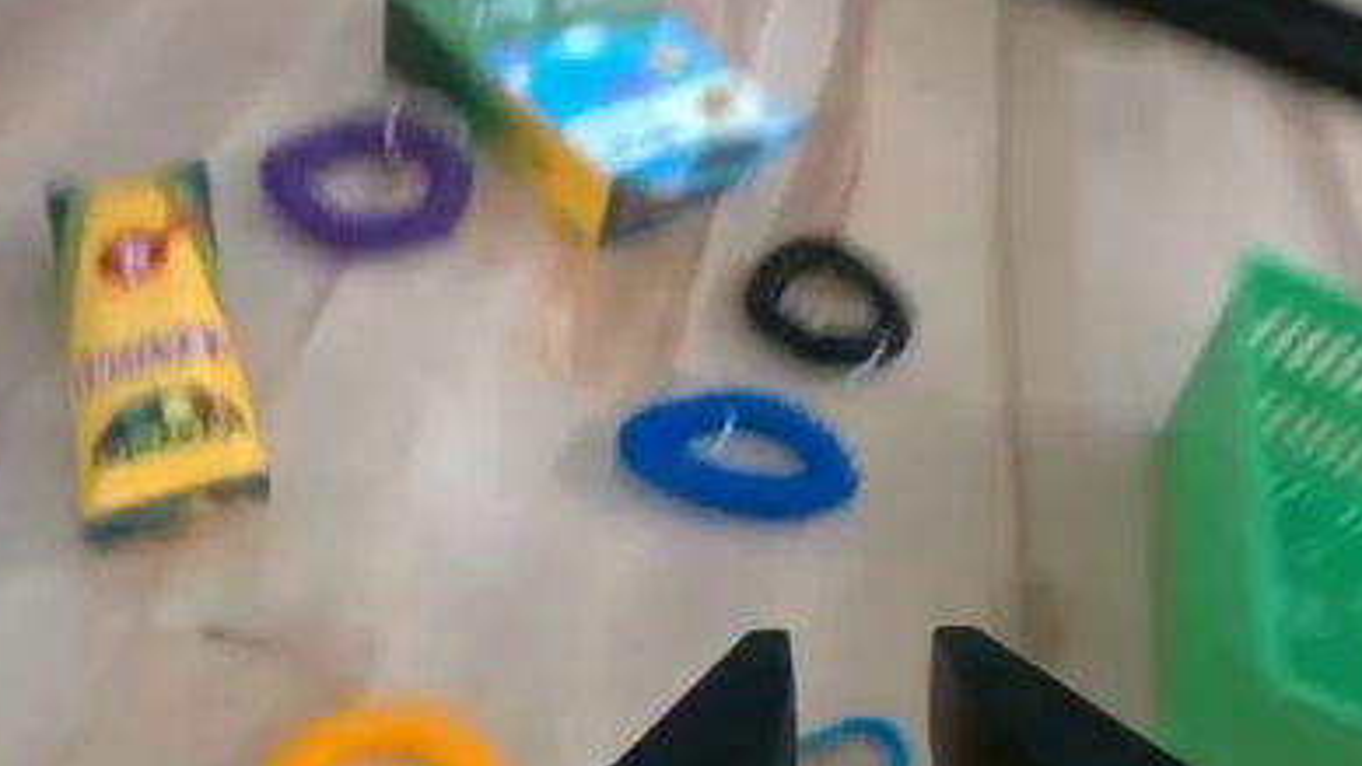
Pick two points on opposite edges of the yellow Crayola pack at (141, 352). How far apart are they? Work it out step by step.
Real size ~ 3.1 cm
Endpoints: (72, 365), (230, 337)
Size in the image = sqrt((230 - 72)**2 + (365 - 337)**2) = 160 px
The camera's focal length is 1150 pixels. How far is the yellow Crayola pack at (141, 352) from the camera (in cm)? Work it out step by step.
Depth = focal length * real size / size in the image = 1150 * 3.1 / 160 = 22.3 cm
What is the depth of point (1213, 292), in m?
0.411
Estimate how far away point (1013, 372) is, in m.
0.348
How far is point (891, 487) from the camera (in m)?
0.303
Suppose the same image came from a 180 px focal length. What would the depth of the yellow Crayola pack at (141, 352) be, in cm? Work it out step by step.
Depth = focal length * real size / size in the image = 180 * 3.1 / 160 = 3.5 cm
